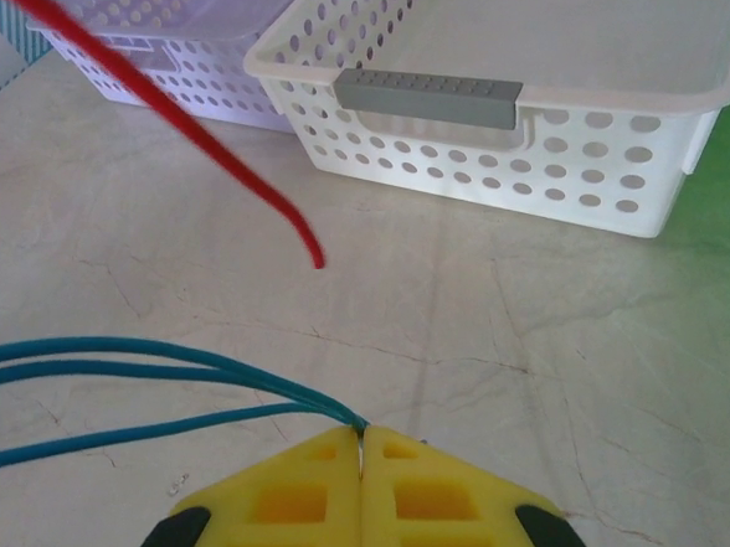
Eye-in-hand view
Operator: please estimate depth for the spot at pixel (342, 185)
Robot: 29.3 cm.
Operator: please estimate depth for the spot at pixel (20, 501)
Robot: 23.0 cm.
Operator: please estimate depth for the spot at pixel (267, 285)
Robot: 26.5 cm.
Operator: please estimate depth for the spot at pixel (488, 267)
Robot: 23.4 cm.
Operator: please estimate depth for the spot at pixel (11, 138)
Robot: 45.6 cm.
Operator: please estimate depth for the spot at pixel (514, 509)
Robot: 6.3 cm.
